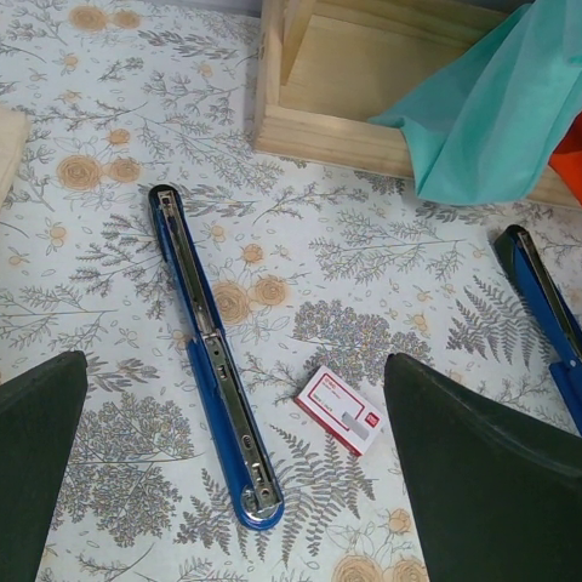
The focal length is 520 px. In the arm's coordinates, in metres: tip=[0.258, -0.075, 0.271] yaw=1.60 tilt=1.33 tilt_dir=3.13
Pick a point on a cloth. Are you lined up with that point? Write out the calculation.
Cloth: pixel (485, 115)
Where the gripper would land, going straight down: (176, 475)
Error right in the image ~ 0.240 m
Error up in the image ~ 0.287 m
Image right, in the arm's axes = (cos(yaw), sin(yaw)) = (cos(1.60), sin(1.60)) = (-0.029, 1.000)
Image up, in the arm's axes = (-sin(yaw), cos(yaw)) = (-1.000, -0.029)
Move = error right * image right + error up * image up = 0.240 * (-0.029, 1.000) + 0.287 * (-1.000, -0.029) = (-0.294, 0.232) m
Target = tip + move = (0.258, -0.075) + (-0.294, 0.232) = (-0.036, 0.157) m
Length of the move = sqrt((-0.294)**2 + 0.232**2) = 0.375 m
Lined up (within 0.02 m)? 0.375 >= 0.02, so no
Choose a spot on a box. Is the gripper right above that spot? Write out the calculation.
Box: pixel (329, 399)
Where the gripper would land, going straight down: (176, 475)
Error right in the image ~ 0.118 m
Error up in the image ~ 0.060 m
Image right, in the arm's axes = (cos(yaw), sin(yaw)) = (cos(1.60), sin(1.60)) = (-0.029, 1.000)
Image up, in the arm's axes = (-sin(yaw), cos(yaw)) = (-1.000, -0.029)
Move = error right * image right + error up * image up = 0.118 * (-0.029, 1.000) + 0.060 * (-1.000, -0.029) = (-0.063, 0.116) m
Target = tip + move = (0.258, -0.075) + (-0.063, 0.116) = (0.195, 0.041) m
Length of the move = sqrt((-0.063)**2 + 0.116**2) = 0.132 m
Lined up (within 0.02 m)? 0.132 >= 0.02, so no
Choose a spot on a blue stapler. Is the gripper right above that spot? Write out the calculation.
Blue stapler: pixel (578, 375)
Where the gripper would land, going straight down: (176, 475)
Error right in the image ~ 0.352 m
Error up in the image ~ 0.091 m
Image right, in the arm's axes = (cos(yaw), sin(yaw)) = (cos(1.60), sin(1.60)) = (-0.029, 1.000)
Image up, in the arm's axes = (-sin(yaw), cos(yaw)) = (-1.000, -0.029)
Move = error right * image right + error up * image up = 0.352 * (-0.029, 1.000) + 0.091 * (-1.000, -0.029) = (-0.101, 0.349) m
Target = tip + move = (0.258, -0.075) + (-0.101, 0.349) = (0.157, 0.274) m
Length of the move = sqrt((-0.101)**2 + 0.349**2) = 0.363 m
Lined up (within 0.02 m)? 0.363 >= 0.02, so no
